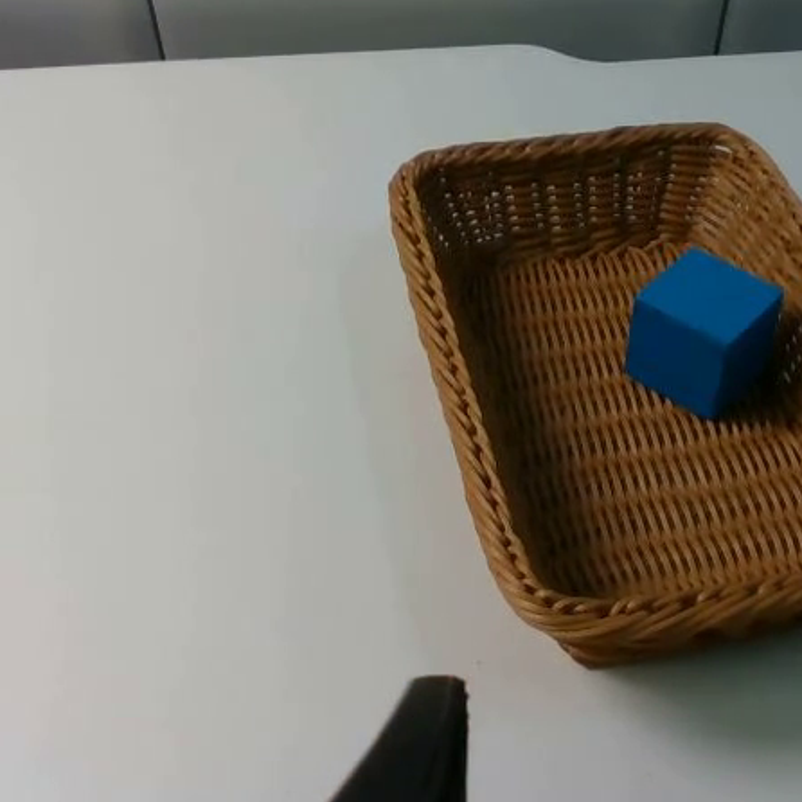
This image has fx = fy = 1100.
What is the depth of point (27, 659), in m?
0.443
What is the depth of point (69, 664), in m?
0.442
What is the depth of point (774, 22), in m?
0.823
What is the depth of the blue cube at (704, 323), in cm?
51.6
